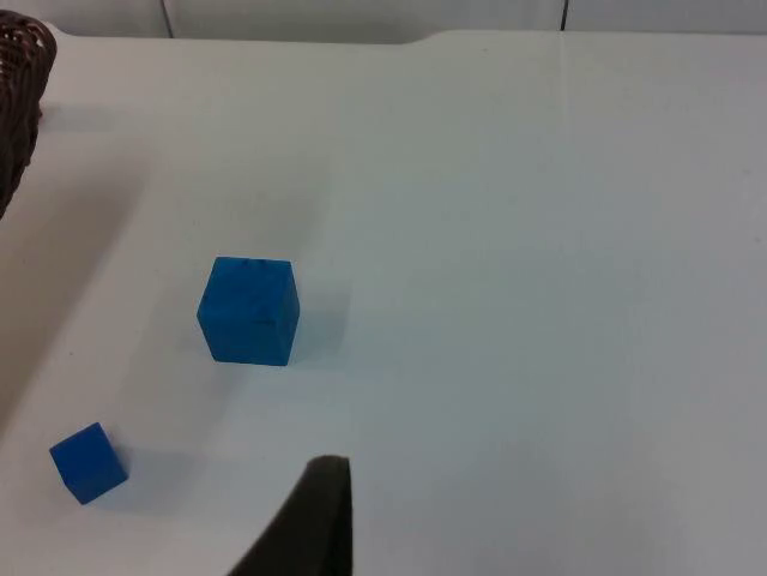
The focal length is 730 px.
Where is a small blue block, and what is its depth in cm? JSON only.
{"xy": [248, 311], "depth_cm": 43.7}
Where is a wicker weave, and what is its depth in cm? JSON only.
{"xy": [28, 42], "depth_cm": 36.9}
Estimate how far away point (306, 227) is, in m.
0.553
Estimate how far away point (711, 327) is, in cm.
47.7
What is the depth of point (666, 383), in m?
0.451
